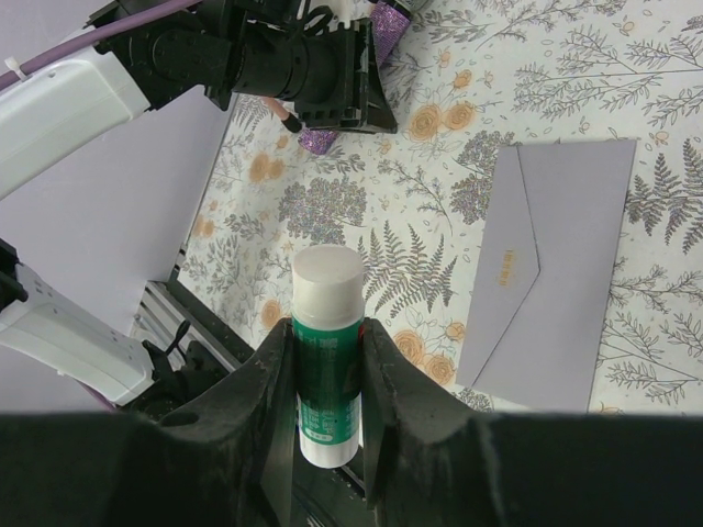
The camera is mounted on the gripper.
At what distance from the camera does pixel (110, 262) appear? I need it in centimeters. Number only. 80.5
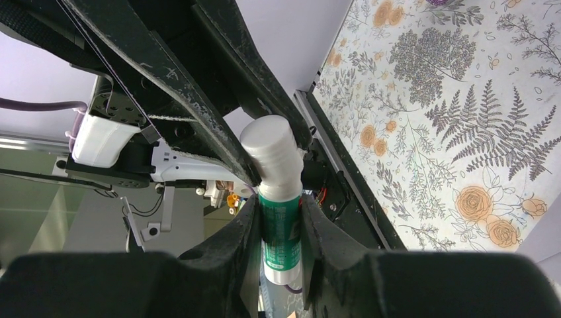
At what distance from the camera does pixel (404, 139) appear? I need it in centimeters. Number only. 42.5
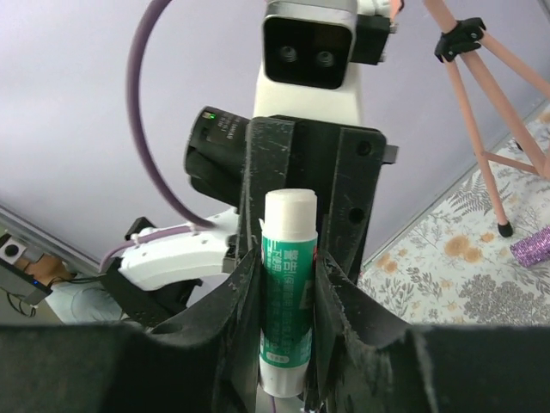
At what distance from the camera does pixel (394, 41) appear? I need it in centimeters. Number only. 69.8
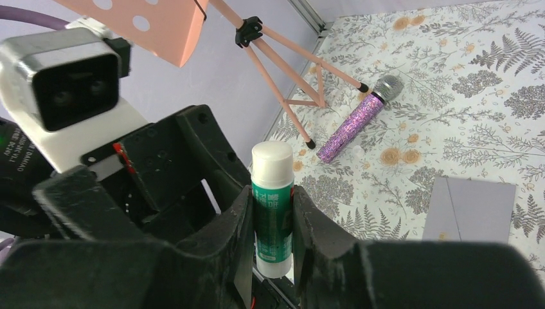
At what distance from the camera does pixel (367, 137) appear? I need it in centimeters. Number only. 61.9
